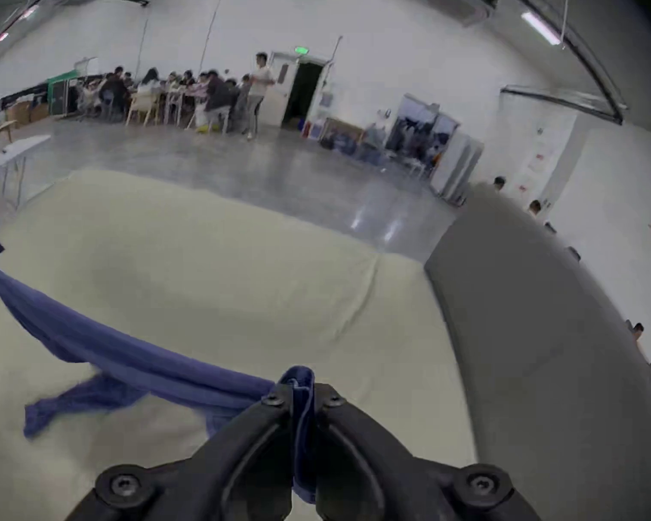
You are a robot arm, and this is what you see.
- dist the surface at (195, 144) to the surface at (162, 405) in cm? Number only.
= 380
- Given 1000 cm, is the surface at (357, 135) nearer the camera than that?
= yes
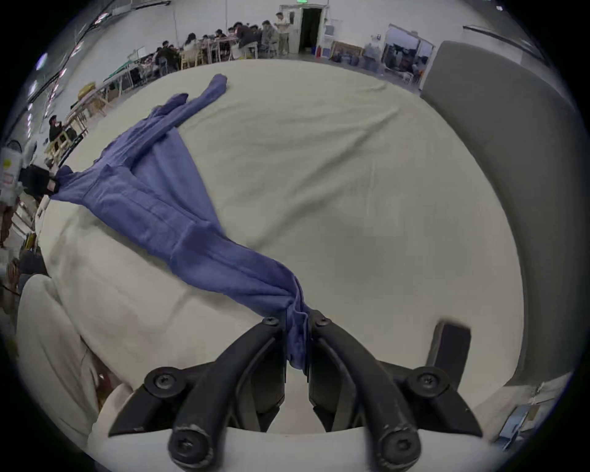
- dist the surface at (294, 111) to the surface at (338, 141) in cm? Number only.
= 13
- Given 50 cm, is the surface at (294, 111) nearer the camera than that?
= yes
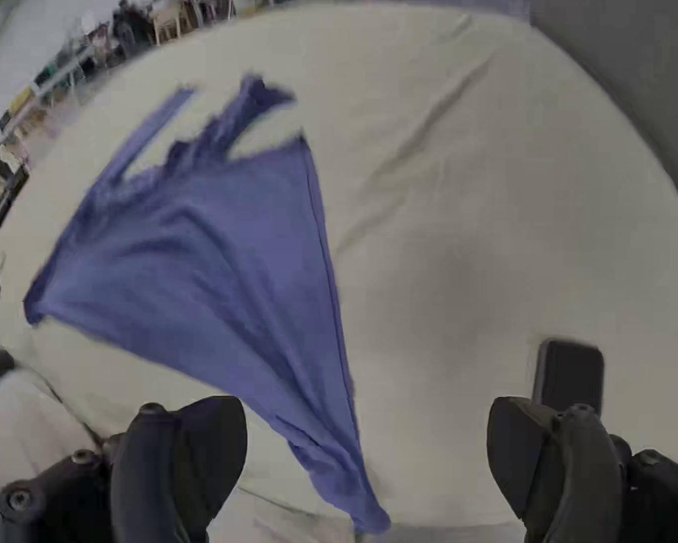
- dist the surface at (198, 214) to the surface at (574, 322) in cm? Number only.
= 45
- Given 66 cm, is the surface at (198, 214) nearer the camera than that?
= yes
